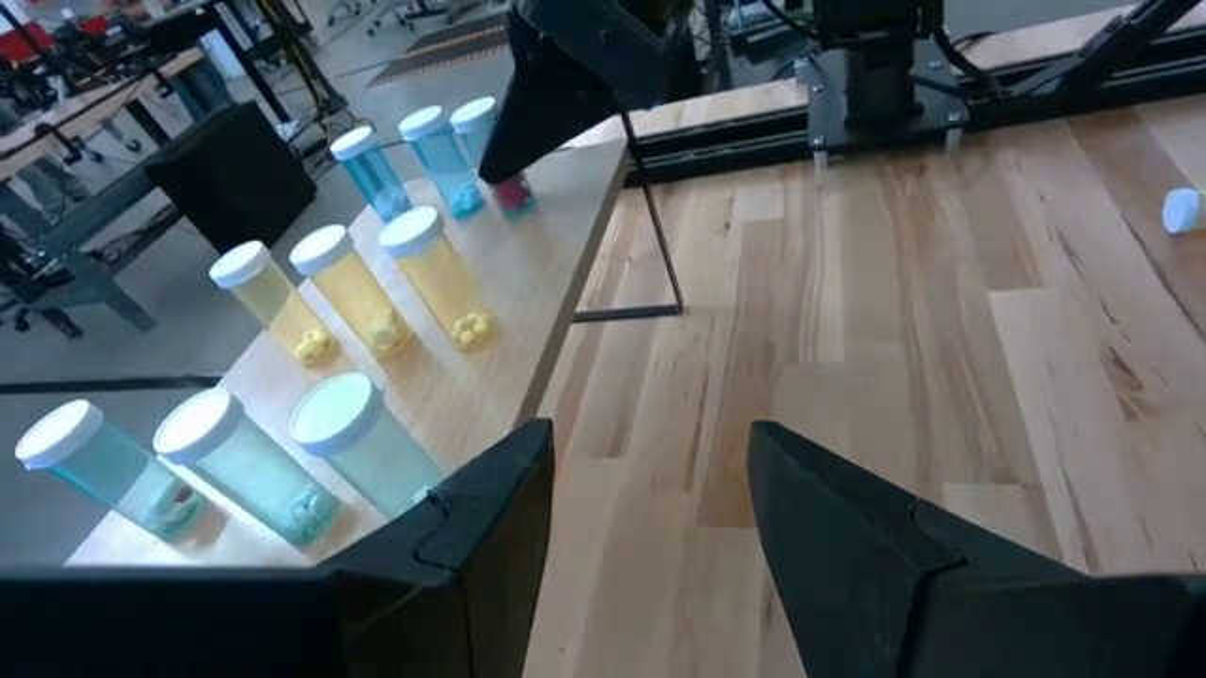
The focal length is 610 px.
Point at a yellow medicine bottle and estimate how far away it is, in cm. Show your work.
Position in the image: (325, 257)
Endpoints: (309, 235), (405, 342)
Apparent span = √((405 - 309)² + (342 - 235)²) = 144 px
Actual span ≈ 6.3 cm
Distance from the camera = focal length × actual span / apparent span = 610 × 6.3 / 144 = 26.7 cm
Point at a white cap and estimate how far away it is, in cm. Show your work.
Position in the image: (342, 407)
Endpoints: (303, 447), (370, 381)
Apparent span = √((370 - 303)² + (447 - 381)²) = 94 px
Actual span ≈ 2.5 cm
Distance from the camera = focal length × actual span / apparent span = 610 × 2.5 / 94 = 16.2 cm
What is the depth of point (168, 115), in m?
3.478
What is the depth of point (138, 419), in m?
2.289
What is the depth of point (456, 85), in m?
3.753
